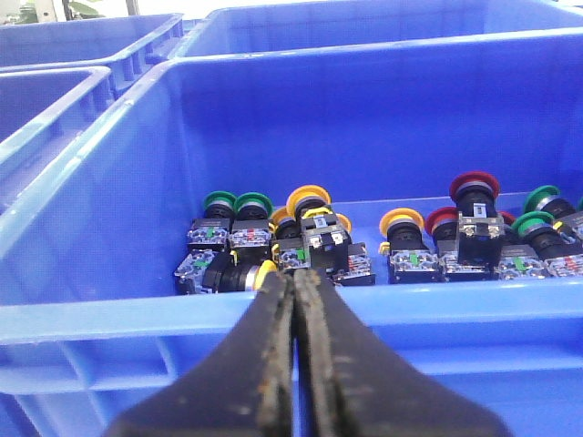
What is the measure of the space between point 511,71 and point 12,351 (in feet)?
1.38

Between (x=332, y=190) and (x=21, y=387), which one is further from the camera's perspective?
(x=332, y=190)

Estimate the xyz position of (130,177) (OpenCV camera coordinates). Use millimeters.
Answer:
(-105, -13, 292)

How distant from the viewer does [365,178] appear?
46.0cm

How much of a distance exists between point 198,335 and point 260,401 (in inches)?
3.42

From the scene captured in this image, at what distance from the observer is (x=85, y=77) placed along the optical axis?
40.2cm

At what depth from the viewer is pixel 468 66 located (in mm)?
402

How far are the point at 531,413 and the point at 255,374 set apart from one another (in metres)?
0.15

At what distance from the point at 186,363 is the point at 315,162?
0.32 meters

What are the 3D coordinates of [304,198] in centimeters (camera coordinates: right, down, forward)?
(1.1, 0.0, 38.7)

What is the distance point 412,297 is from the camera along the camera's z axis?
0.14 m

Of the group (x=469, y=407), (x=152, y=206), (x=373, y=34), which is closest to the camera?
(x=469, y=407)

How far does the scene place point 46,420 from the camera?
0.17 m

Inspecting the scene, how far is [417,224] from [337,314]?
0.32 meters

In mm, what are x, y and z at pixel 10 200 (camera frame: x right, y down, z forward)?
(-155, 1, 249)

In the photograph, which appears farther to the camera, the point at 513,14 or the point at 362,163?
the point at 513,14

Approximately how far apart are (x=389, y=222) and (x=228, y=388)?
0.34 metres

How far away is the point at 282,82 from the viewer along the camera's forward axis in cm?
40.6

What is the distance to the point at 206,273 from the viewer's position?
350 millimetres

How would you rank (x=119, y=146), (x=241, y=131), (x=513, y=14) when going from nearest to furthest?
(x=119, y=146) < (x=241, y=131) < (x=513, y=14)

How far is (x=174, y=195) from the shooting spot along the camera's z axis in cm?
37.6

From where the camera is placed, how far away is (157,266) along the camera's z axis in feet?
1.06

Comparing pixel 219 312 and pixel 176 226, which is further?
pixel 176 226
